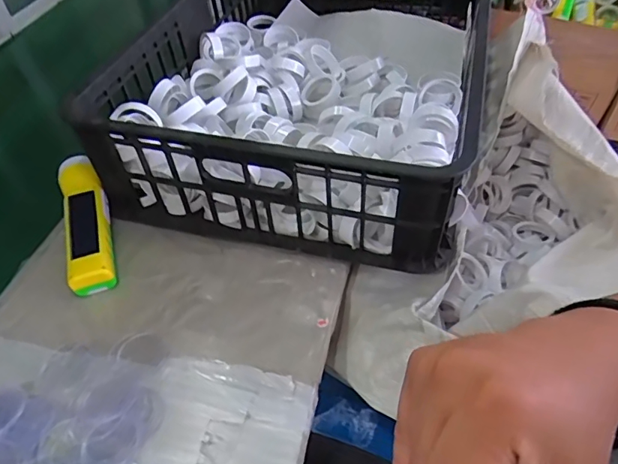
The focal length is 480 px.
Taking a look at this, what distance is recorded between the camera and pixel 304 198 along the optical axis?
1.536 ft

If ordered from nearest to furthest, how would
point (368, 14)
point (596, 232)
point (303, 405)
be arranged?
point (303, 405)
point (596, 232)
point (368, 14)

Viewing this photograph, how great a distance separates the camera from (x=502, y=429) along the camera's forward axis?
0.17 m

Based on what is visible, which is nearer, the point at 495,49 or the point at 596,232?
the point at 596,232

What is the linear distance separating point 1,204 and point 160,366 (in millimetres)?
772

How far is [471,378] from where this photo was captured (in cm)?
18.2

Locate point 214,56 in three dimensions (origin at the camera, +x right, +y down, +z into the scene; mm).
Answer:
(-126, -235, 645)

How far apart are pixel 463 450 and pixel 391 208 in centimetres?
29.5

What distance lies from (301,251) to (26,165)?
2.509ft

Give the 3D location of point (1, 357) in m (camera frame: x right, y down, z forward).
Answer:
(-0.276, 0.112, 0.432)

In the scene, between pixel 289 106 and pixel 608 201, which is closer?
pixel 608 201

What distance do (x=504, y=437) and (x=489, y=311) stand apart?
0.951 feet

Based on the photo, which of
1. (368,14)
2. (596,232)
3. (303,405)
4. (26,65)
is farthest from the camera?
(26,65)

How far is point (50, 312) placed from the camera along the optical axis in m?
0.47

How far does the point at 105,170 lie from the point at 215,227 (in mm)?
130

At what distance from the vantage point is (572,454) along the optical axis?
0.575 feet

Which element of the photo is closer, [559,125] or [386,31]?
[559,125]

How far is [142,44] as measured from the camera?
0.56 m

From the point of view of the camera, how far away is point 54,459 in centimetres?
36.6

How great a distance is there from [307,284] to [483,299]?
179 mm

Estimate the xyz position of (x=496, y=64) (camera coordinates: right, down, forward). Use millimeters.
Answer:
(254, -226, 650)

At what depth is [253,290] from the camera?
0.47m

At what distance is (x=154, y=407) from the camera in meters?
0.40
